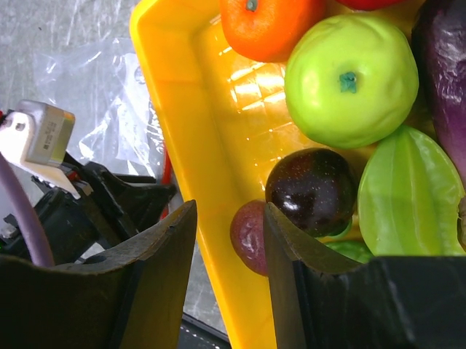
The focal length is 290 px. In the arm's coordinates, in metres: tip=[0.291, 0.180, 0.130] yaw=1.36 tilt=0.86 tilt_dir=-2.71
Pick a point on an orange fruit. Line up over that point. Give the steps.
Orange fruit: at (263, 29)
Where the gripper would land: (283, 183)
Error right in the image ≈ -0.019 m
Error up in the image ≈ 0.101 m
Image right, in the arm's axes = (cos(yaw), sin(yaw)) = (cos(1.36), sin(1.36)) = (0.209, 0.978)
Image up, in the arm's axes = (-sin(yaw), cos(yaw)) = (-0.978, 0.209)
Move = error right × image right + error up × image up = -0.019 × (0.209, 0.978) + 0.101 × (-0.978, 0.209) = (-0.103, 0.003) m
New position = tip + move = (0.291, 0.180) + (-0.103, 0.003) = (0.188, 0.183) m
Length of the move = √((-0.103)² + 0.003²) = 0.103 m
Lined up to begin with (within 0.02 m)? 0.103 ≥ 0.02, so no
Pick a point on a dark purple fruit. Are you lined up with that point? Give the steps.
Dark purple fruit: at (311, 185)
Where the gripper would land: (283, 183)
Error right in the image ≈ 0.019 m
Error up in the image ≈ 0.001 m
Image right, in the arm's axes = (cos(yaw), sin(yaw)) = (cos(1.36), sin(1.36)) = (0.209, 0.978)
Image up, in the arm's axes = (-sin(yaw), cos(yaw)) = (-0.978, 0.209)
Move = error right × image right + error up × image up = 0.019 × (0.209, 0.978) + 0.001 × (-0.978, 0.209) = (0.003, 0.019) m
New position = tip + move = (0.291, 0.180) + (0.003, 0.019) = (0.294, 0.199) m
Length of the move = √(0.003² + 0.019²) = 0.019 m
Lined up (within 0.02 m)? 0.019 < 0.02, so yes
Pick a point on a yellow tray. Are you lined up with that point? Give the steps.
Yellow tray: at (228, 129)
Where the gripper would land: (283, 183)
Error right in the image ≈ -0.086 m
Error up in the image ≈ 0.031 m
Image right, in the arm's axes = (cos(yaw), sin(yaw)) = (cos(1.36), sin(1.36)) = (0.209, 0.978)
Image up, in the arm's axes = (-sin(yaw), cos(yaw)) = (-0.978, 0.209)
Move = error right × image right + error up × image up = -0.086 × (0.209, 0.978) + 0.031 × (-0.978, 0.209) = (-0.048, -0.078) m
New position = tip + move = (0.291, 0.180) + (-0.048, -0.078) = (0.243, 0.102) m
Length of the move = √((-0.048)² + (-0.078)²) = 0.092 m
Lined up (within 0.02 m)? 0.092 ≥ 0.02, so no
